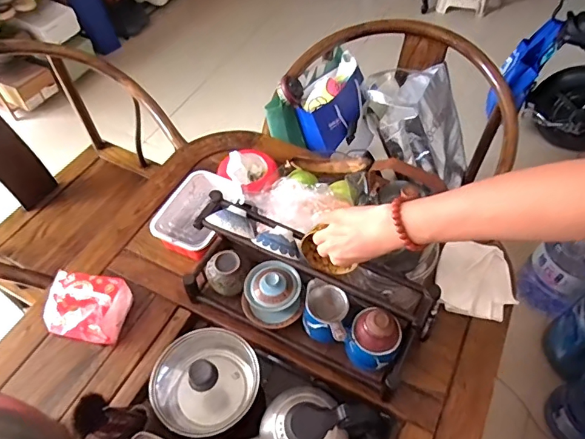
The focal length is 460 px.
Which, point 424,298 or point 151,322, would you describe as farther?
point 151,322

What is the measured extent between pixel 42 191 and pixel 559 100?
7.414ft

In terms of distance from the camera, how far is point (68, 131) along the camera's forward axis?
244.2cm

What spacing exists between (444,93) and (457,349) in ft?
2.56

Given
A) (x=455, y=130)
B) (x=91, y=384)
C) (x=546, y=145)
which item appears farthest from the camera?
(x=546, y=145)

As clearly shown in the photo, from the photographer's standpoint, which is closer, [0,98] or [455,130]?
[455,130]

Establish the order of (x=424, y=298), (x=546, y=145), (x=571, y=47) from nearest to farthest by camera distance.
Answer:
(x=424, y=298) → (x=571, y=47) → (x=546, y=145)

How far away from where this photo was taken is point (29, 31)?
219.2cm

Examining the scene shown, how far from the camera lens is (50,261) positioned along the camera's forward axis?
132.0 centimetres

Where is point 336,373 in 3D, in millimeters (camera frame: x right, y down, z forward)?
(75, 263, 781)

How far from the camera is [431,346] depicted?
80.0cm

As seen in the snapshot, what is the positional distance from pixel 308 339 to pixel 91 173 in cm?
105.4

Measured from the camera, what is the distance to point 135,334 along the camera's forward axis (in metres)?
0.83

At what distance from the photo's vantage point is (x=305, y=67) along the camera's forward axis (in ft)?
4.40

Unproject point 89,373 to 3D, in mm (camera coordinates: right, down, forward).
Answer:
(-338, 258, 779)

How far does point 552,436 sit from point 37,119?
2.61 metres

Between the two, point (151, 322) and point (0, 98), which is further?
point (0, 98)

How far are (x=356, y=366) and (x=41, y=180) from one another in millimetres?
1137

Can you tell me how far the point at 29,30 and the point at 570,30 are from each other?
248.8 cm

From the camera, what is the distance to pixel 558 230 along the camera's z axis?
0.41 m

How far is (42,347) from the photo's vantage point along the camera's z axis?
820 millimetres

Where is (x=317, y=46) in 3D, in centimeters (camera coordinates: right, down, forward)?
(7.3, -50.4, 133.2)

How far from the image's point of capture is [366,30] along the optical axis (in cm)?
129.6
